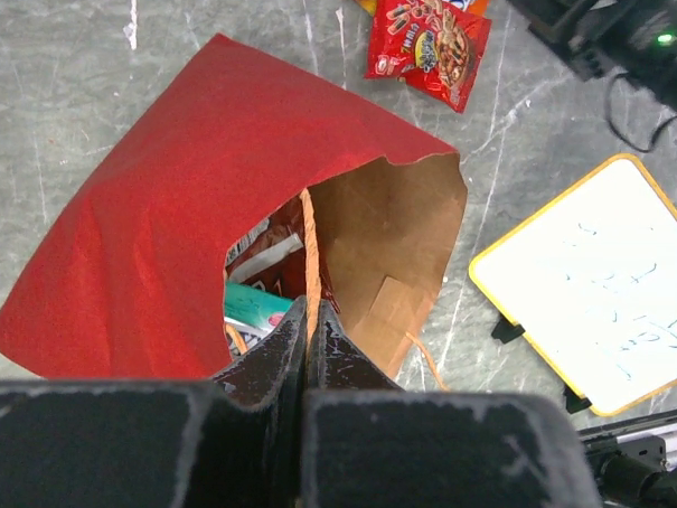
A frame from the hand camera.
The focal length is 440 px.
Looking at this photo, what's the depth of the point at (665, 370)? Give it in cm. -> 54.2
For the point at (505, 188) and the point at (676, 238), which is farther from the camera? -> point at (505, 188)
Next: the point at (415, 24) or the point at (507, 170), which is closer to the camera? -> point at (415, 24)
